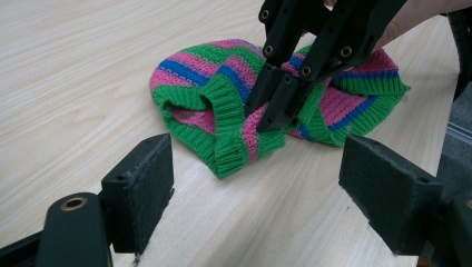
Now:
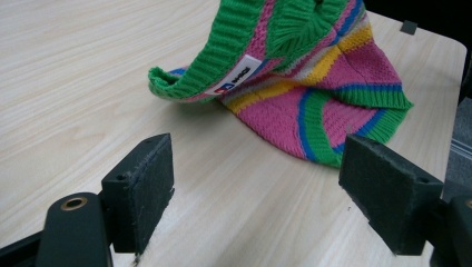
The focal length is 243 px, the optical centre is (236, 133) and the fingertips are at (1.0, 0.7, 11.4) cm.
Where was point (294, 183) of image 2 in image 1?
[290, 160]
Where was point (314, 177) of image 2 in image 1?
[310, 154]
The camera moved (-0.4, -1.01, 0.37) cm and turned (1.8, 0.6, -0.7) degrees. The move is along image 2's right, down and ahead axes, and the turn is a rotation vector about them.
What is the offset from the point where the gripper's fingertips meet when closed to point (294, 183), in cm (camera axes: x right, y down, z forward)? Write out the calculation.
In image 1: (290, 160)
Lens distortion: small
With the camera's turn undone = (290, 160) rotated by (-1.8, -0.6, 0.7) degrees = (287, 168)
Shift in y = 168 - 183 = -15 px
Pixels from centre = 168 - 133 = 35 px
Depth = (focal length * move down - pixels from centre * move ahead) / shift = (243 * (-1.01) - 35 * 0.37) / (-15) = (-245.43 - 12.95) / (-15) = -258.38 / (-15) = 17.2 cm
Right of the camera = (x - centre x) * depth / focal length = (294 - 236) * 17.2 / 243 = 4.1 cm
Down from the camera = (y - centre y) * depth / focal length = (183 - 133) * 17.2 / 243 = 3.5 cm
From the fingertips = (right, down, depth) - fingertips = (4.1, 3.5, 17.2) - (1.0, 0.7, 11.4) = (3.1, 2.8, 5.8) cm
Is that point where the fingertips would close? no
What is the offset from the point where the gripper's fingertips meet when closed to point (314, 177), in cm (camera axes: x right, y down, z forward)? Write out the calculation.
In image 1: (310, 154)
Lens distortion: small
With the camera's turn undone = (310, 154) rotated by (-1.8, -0.6, 0.7) degrees = (307, 163)
Shift in y = 163 - 177 = -14 px
Pixels from centre = 163 - 133 = 30 px
Depth = (focal length * move down - pixels from centre * move ahead) / shift = (243 * (-1.01) - 30 * 0.37) / (-14) = (-245.43 - 11.1) / (-14) = -256.53 / (-14) = 18.3 cm
Right of the camera = (x - centre x) * depth / focal length = (314 - 236) * 18.3 / 243 = 5.9 cm
Down from the camera = (y - centre y) * depth / focal length = (177 - 133) * 18.3 / 243 = 3.3 cm
From the fingertips = (right, down, depth) - fingertips = (5.9, 3.3, 18.3) - (1.0, 0.7, 11.4) = (4.9, 2.6, 6.9) cm
Is that point where the fingertips would close? no
